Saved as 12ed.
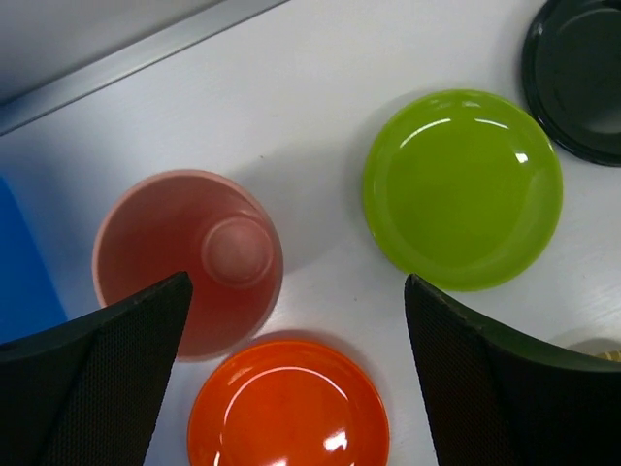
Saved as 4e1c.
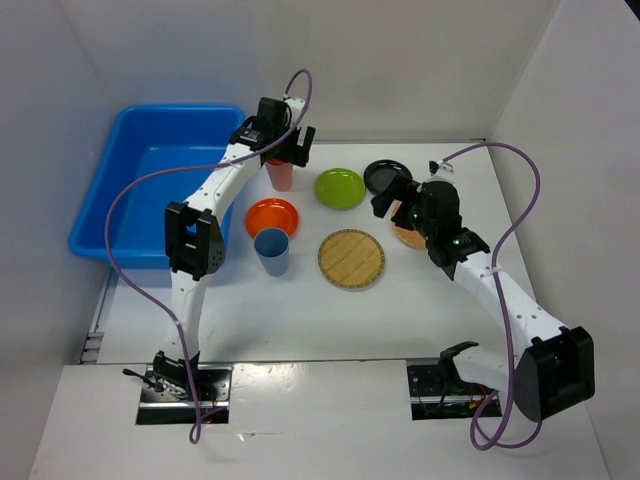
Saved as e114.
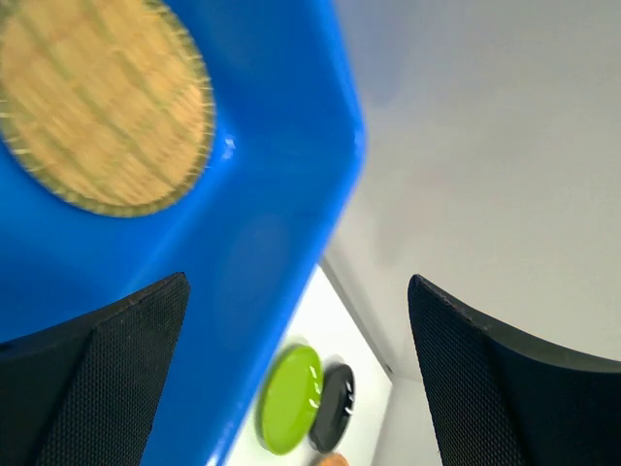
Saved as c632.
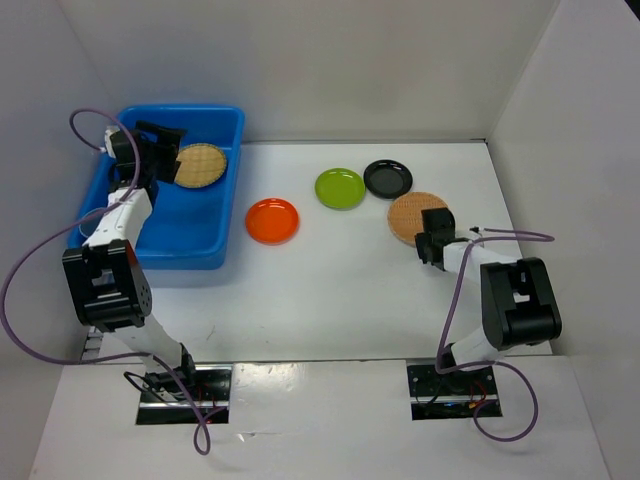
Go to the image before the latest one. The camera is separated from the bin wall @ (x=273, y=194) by 363 mm.
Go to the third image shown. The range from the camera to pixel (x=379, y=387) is 903 mm.
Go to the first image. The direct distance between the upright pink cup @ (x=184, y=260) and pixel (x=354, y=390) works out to 159 mm.
